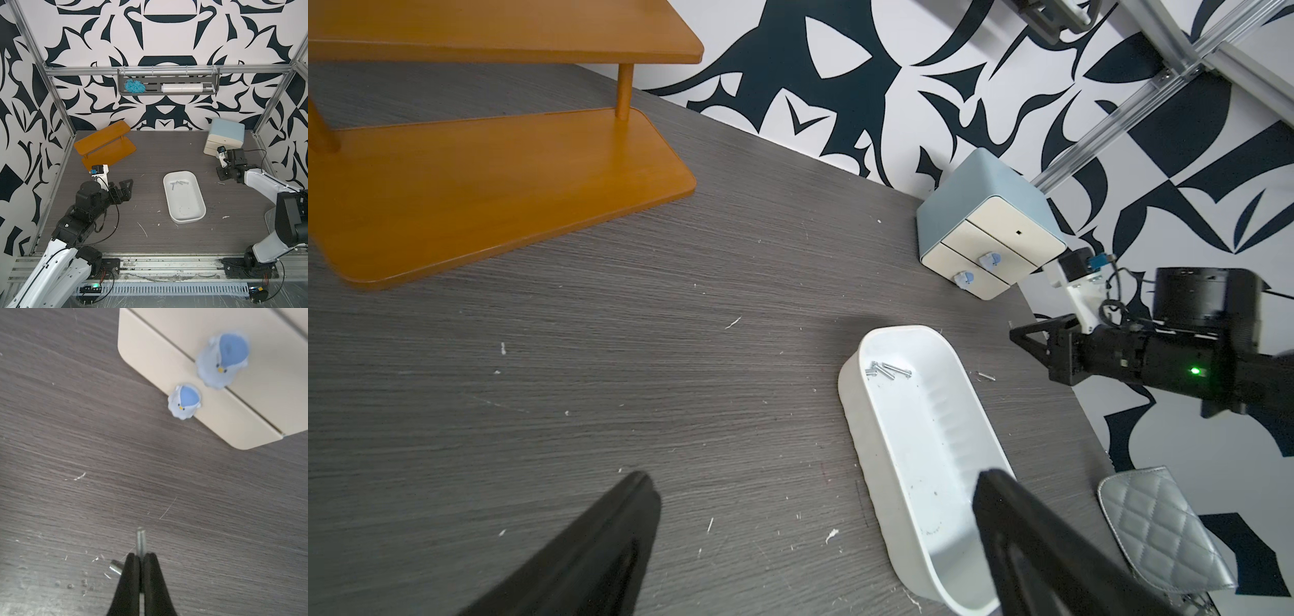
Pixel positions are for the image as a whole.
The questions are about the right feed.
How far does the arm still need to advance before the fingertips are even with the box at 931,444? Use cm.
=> 24.0 cm
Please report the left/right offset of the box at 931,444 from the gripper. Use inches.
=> 6.0 in right
